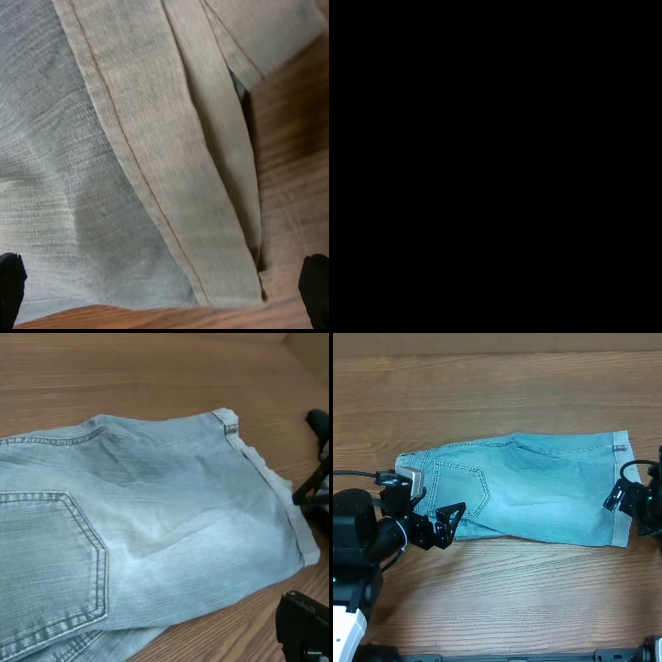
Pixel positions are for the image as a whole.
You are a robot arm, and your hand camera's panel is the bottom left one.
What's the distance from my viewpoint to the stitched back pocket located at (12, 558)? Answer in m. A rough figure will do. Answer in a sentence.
The camera is 0.23 meters from the stitched back pocket located at (12, 558).
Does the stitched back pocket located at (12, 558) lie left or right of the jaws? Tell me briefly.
Should be left.
